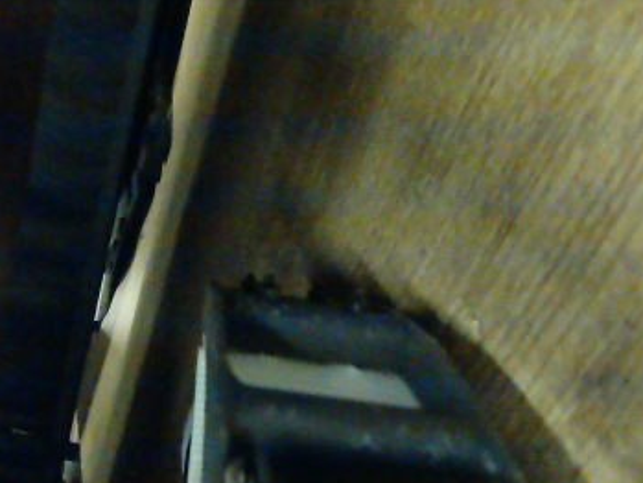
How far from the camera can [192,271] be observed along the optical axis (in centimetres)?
25.5

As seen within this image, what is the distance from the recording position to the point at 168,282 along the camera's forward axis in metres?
0.294

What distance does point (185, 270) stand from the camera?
26.7cm

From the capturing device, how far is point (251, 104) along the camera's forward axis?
0.208 meters

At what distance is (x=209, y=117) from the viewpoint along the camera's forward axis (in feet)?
0.889
